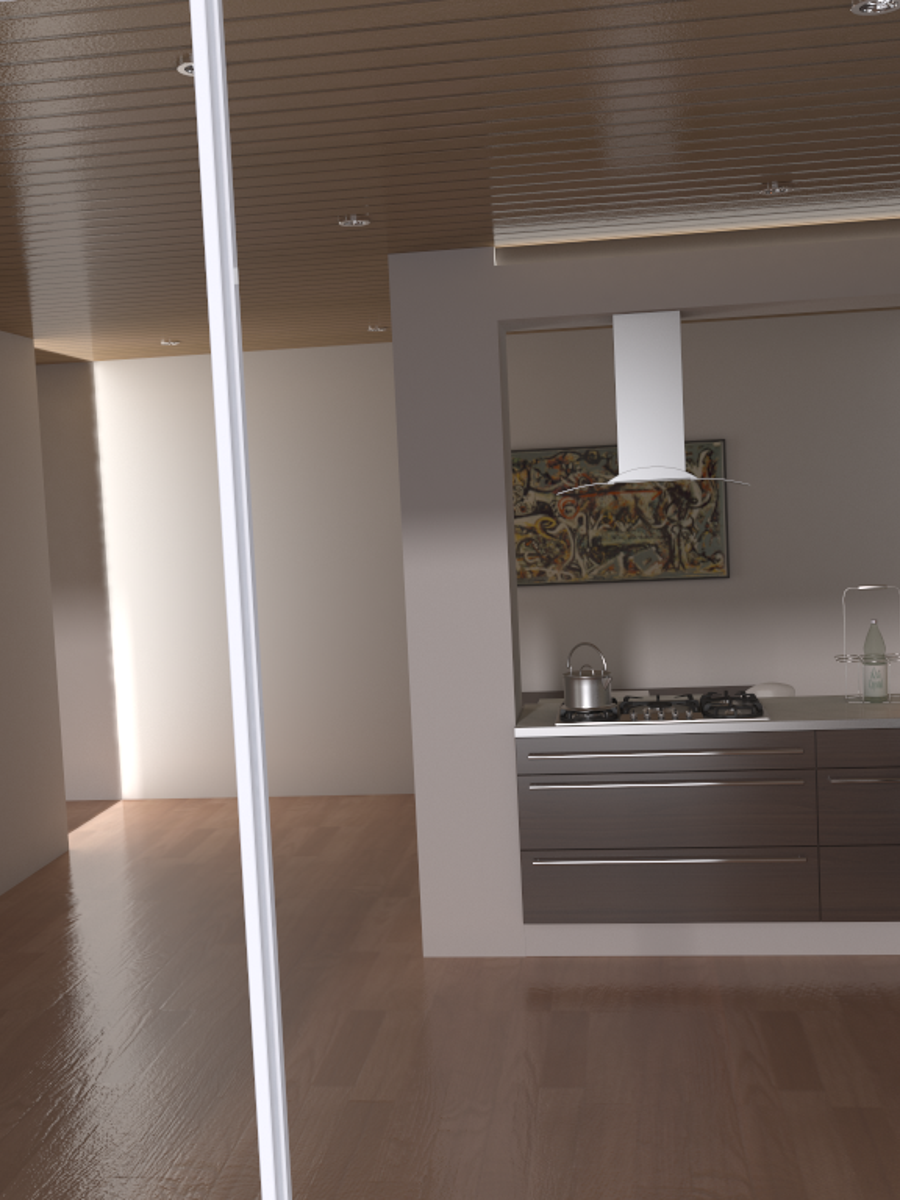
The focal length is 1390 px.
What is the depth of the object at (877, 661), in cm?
538.8
